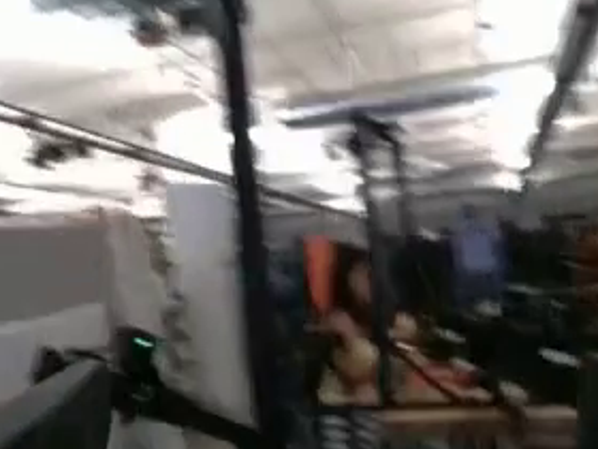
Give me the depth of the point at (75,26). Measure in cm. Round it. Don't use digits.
three hundred seventy-three centimetres
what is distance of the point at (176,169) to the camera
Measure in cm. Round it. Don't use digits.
five hundred forty-seven centimetres
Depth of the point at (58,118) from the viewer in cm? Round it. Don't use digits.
four hundred sixty-one centimetres
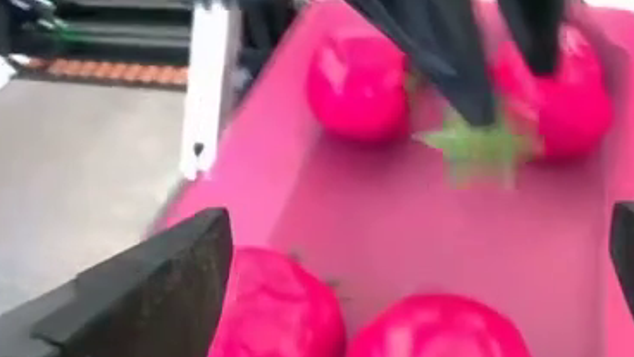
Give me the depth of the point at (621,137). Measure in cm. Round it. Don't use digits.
twenty-eight centimetres
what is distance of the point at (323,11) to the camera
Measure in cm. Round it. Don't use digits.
thirty-five centimetres
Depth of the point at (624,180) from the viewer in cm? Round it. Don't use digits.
twenty-five centimetres
